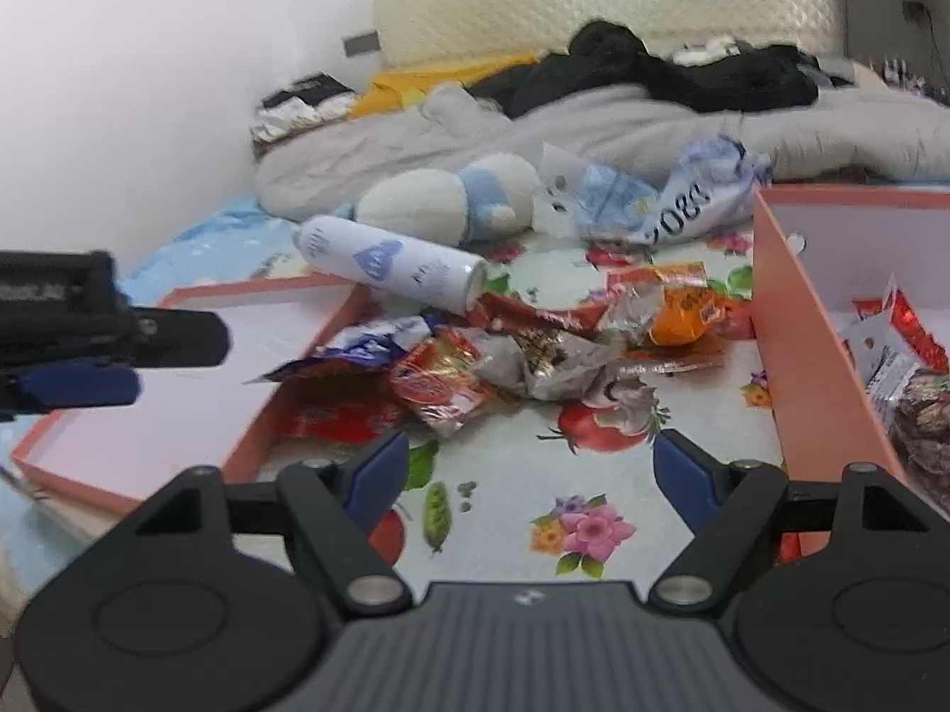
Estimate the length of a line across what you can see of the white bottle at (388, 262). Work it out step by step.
True size ≈ 5.6 cm
Edge pixels: (381, 289), (397, 234)
Size in pixels = √((397 - 381)² + (289 - 234)²) = 57 px
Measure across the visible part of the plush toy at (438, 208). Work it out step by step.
True size ≈ 21.0 cm
Edge pixels: (363, 223), (539, 188)
Size in pixels = √((539 - 363)² + (223 - 188)²) = 179 px
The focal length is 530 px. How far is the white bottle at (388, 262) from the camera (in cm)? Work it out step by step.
Depth = focal length × true size / size in pixels = 530 × 5.6 / 57 = 52.1 cm
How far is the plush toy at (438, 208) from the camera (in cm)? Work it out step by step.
Depth = focal length × true size / size in pixels = 530 × 21.0 / 179 = 62.2 cm
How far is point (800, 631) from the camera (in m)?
0.04
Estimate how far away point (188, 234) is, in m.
0.93
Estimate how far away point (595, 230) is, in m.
0.58
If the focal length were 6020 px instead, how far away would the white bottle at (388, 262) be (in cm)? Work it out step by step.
Depth = focal length × true size / size in pixels = 6020 × 5.6 / 57 = 591.4 cm
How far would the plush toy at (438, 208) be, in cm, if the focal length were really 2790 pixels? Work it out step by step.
Depth = focal length × true size / size in pixels = 2790 × 21.0 / 179 = 327.3 cm
